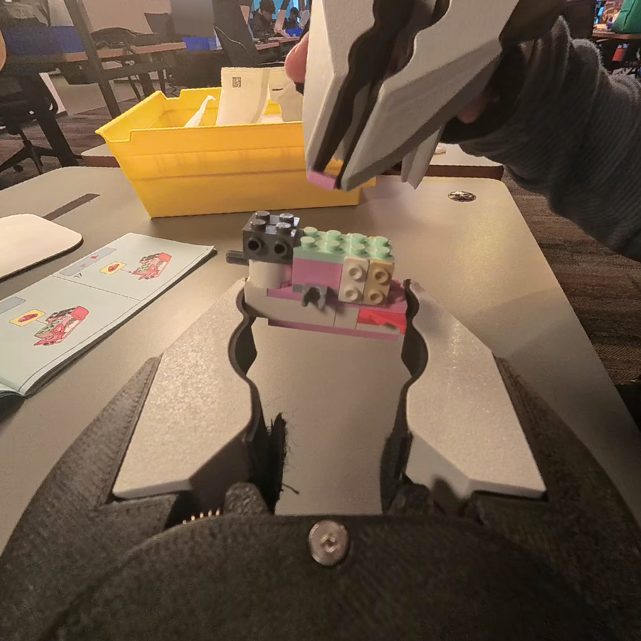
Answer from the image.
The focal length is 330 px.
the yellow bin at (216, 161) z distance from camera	37 centimetres
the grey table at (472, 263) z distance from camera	31 centimetres
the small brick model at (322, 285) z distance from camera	11 centimetres
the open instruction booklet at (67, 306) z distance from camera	29 centimetres
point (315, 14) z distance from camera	11 centimetres
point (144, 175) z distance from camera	38 centimetres
